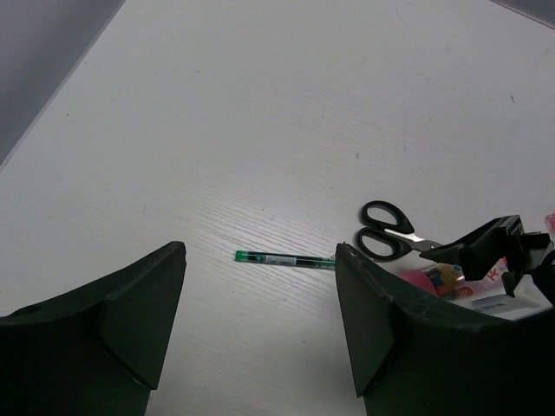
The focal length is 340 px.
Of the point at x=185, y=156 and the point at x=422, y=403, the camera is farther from the point at x=185, y=156.
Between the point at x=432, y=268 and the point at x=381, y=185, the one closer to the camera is the point at x=432, y=268.
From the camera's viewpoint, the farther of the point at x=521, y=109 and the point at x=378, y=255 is the point at x=521, y=109.
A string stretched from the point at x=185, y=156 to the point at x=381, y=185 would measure 217 millimetres.
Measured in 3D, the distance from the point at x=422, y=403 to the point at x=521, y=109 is 531 millimetres.
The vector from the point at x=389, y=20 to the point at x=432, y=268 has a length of 348 millimetres.
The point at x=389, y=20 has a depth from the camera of 467 millimetres.
